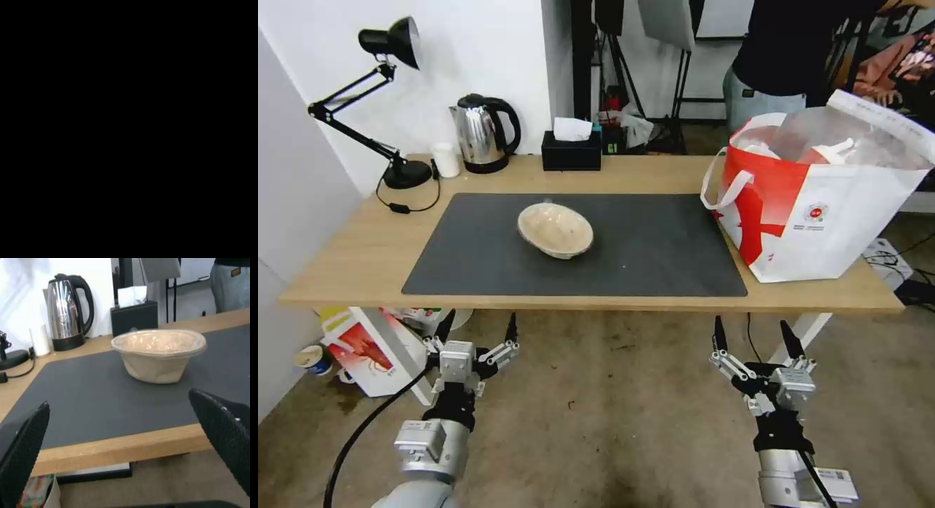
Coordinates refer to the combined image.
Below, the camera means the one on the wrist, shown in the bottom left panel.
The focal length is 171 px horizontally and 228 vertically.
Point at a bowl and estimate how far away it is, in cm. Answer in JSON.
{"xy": [159, 353], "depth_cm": 28.9}
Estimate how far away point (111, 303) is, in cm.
76.6
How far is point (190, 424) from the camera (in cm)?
23.5
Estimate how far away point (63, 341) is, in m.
0.67
